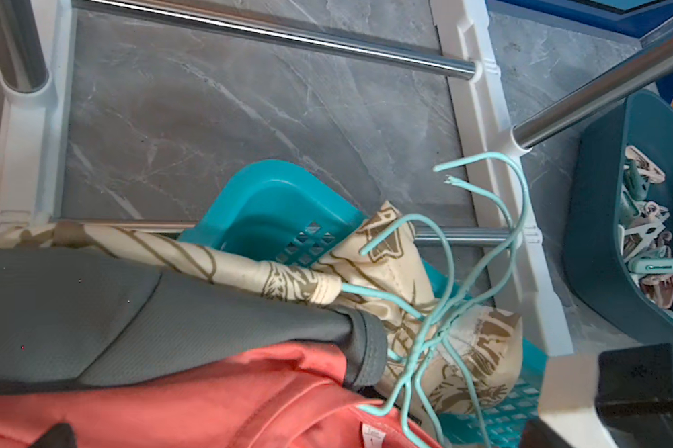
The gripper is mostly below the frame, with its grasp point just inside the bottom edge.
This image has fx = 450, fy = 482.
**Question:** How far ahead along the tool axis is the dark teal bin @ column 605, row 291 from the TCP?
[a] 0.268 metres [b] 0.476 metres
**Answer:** a

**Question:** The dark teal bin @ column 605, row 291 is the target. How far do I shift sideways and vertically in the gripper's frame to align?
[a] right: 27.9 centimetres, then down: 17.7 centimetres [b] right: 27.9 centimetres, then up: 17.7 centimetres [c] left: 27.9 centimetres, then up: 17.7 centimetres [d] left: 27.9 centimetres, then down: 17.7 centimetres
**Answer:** a

